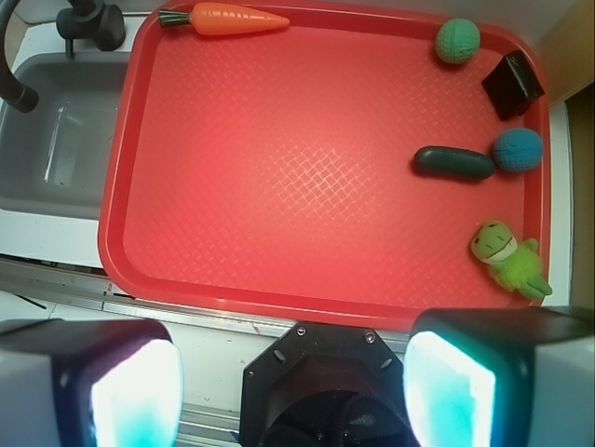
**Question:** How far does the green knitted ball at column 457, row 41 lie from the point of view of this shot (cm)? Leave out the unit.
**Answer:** 26.6

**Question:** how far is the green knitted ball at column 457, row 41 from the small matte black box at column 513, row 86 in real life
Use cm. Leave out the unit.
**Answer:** 6.5

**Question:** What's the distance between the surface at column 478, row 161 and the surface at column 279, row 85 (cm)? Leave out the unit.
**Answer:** 20.1

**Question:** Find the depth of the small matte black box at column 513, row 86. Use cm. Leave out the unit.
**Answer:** 25.9

